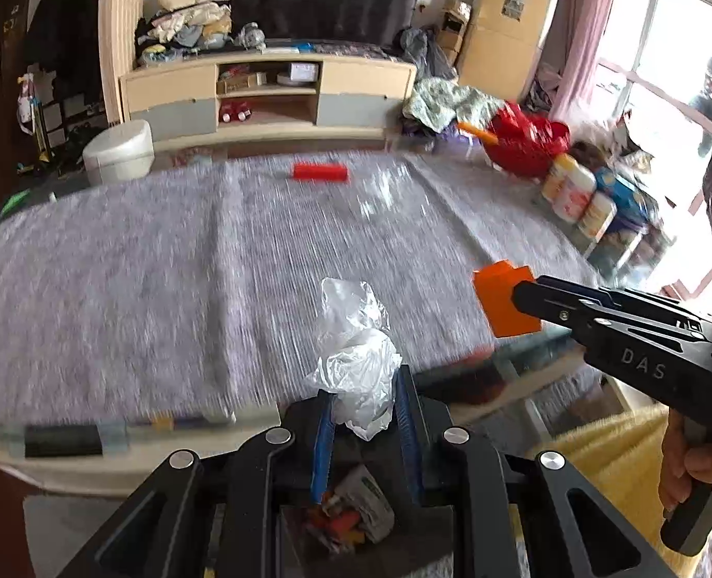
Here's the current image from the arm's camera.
| depth reading for the spot at pixel (376, 108) | 148 centimeters. |
| depth reading for the spot at pixel (231, 201) | 38 centimeters. |
| Distance (the spot at pixel (276, 235), the spot at pixel (423, 108)) | 149 centimeters. |
| estimated depth of the spot at pixel (101, 239) | 30 centimeters. |
| the spot at pixel (270, 359)–the spot at pixel (366, 337) distance | 14 centimeters. |
